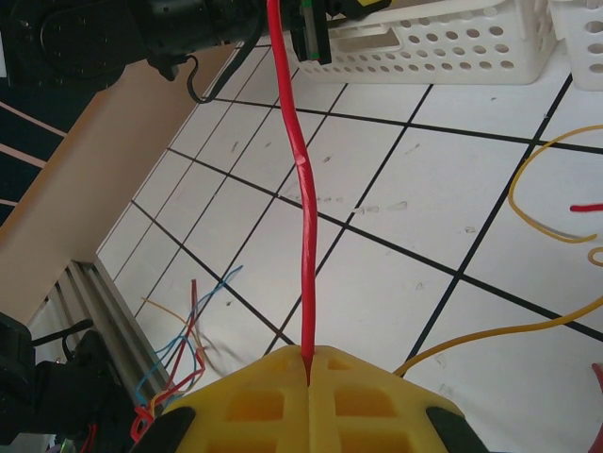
**Question:** Could you check if the surface at (108, 402) is closer to the camera than 70 cm?
**Answer:** Yep

**Question:** Looking at this photo, would you say the surface at (353, 94) is nearer to the camera than the surface at (119, 161)?
**Answer:** Yep

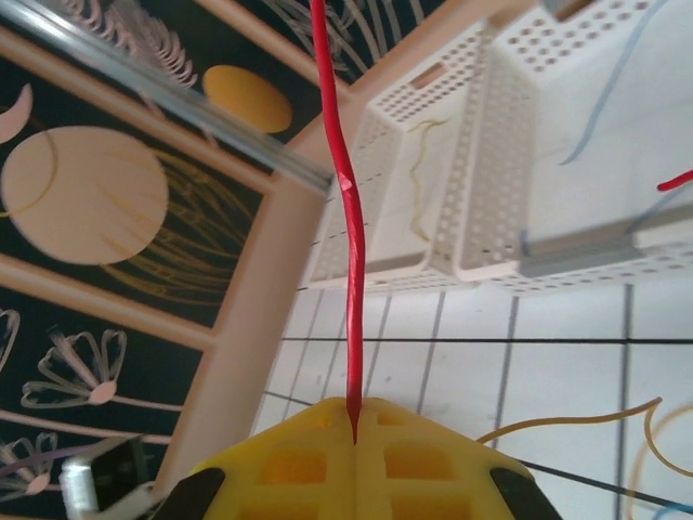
**Question:** Could you check if the surface at (109, 232) is closer to the camera than 43 cm?
**Answer:** Nope

**Question:** Looking at this photo, would you say the surface at (161, 166) is nearer to the camera than the surface at (391, 255)?
**Answer:** Nope

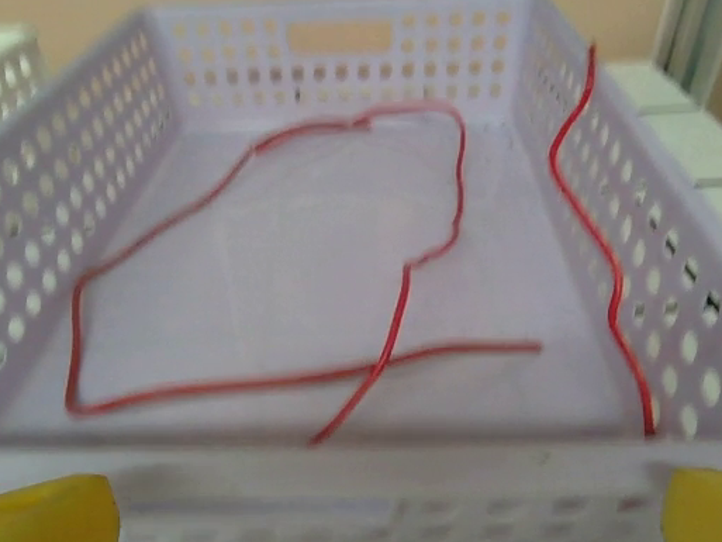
**Question:** Could you check if the surface at (491, 169) is closer to the camera than 20 cm?
**Answer:** Nope

**Question:** Looking at this photo, would you say the surface at (410, 377) is nearer to the camera than the surface at (163, 500)?
**Answer:** Nope

